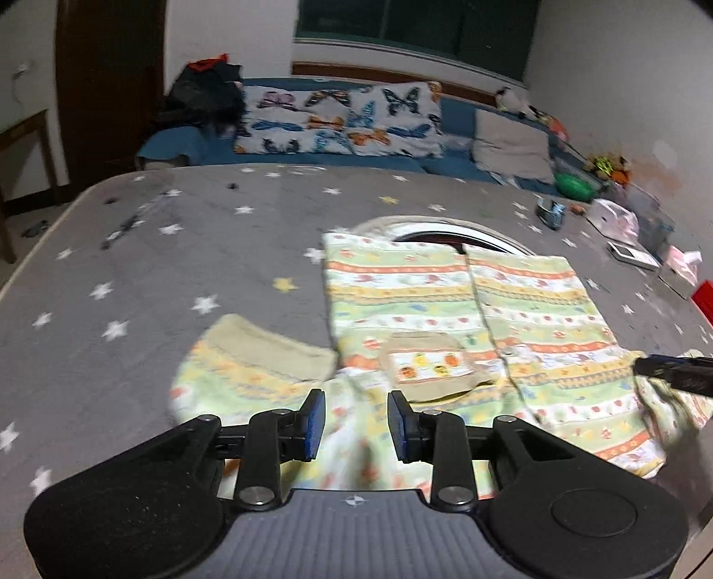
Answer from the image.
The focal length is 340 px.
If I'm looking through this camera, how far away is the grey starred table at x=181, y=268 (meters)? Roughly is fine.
around 0.32 m
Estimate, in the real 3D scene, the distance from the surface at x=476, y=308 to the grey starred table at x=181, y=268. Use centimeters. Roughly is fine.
around 30 cm
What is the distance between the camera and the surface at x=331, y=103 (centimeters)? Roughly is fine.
around 166 cm
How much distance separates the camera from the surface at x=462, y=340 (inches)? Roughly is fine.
around 11 in
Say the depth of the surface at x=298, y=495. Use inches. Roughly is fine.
around 2 in
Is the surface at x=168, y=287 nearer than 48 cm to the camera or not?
yes
